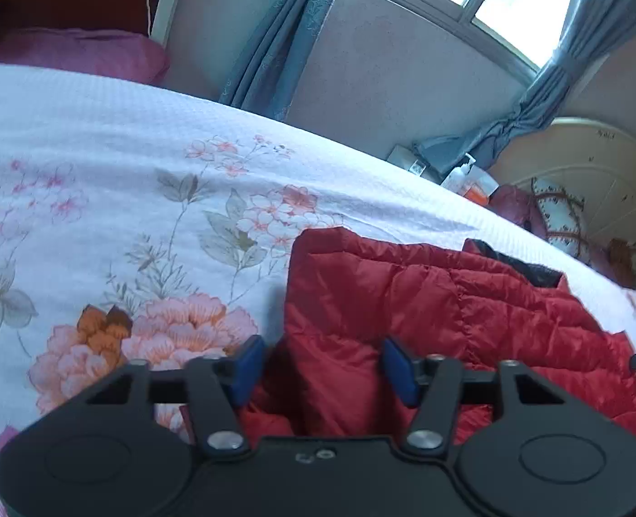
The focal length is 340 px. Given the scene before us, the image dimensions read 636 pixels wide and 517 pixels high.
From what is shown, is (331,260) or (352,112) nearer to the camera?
(331,260)

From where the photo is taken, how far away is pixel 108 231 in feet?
0.578

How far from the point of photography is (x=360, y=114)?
120.1cm

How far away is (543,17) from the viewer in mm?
832

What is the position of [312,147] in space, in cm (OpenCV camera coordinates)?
(-0.6, -10.8, 32.0)

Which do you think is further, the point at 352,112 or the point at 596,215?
the point at 596,215

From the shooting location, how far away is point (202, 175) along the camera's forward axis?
0.776ft

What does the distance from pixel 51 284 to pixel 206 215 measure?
0.111m

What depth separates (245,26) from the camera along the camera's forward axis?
0.909m

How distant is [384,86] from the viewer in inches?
43.70

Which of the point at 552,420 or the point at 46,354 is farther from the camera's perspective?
the point at 46,354

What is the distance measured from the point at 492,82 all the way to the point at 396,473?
54.73 inches

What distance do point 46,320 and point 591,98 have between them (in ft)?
5.783

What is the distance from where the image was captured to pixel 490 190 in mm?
1172

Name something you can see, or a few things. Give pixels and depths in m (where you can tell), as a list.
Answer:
- puffer jacket (448, 313)
- bed (106, 146): 0.214 m
- pink pillow (76, 52): 0.736 m

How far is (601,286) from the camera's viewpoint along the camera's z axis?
1.644ft

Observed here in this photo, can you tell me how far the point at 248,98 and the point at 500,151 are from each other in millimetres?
961

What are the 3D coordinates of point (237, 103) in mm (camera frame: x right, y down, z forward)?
(-268, -510, 1019)
